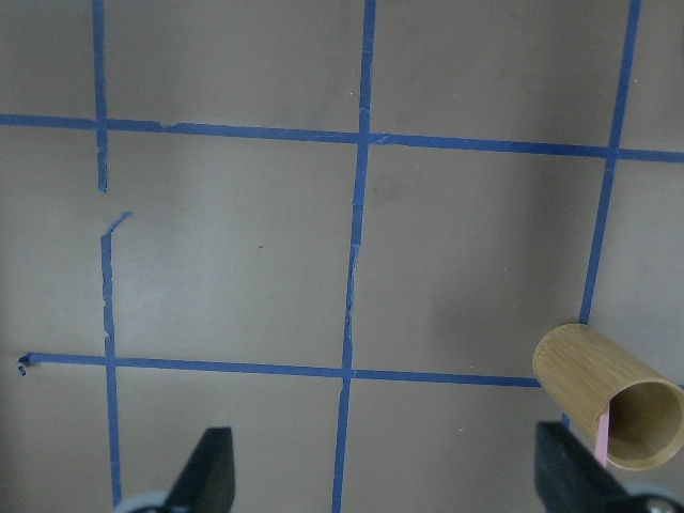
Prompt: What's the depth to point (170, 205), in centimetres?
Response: It's roughly 47.9 centimetres from the lens.

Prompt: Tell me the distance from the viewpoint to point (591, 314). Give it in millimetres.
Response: Estimated at 508 millimetres.

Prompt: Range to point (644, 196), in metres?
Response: Its depth is about 0.482 metres.

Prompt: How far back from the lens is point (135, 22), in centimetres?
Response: About 44.3 centimetres.

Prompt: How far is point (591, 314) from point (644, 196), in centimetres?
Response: That's roughly 12.8 centimetres.

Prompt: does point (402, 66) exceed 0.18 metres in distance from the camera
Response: yes

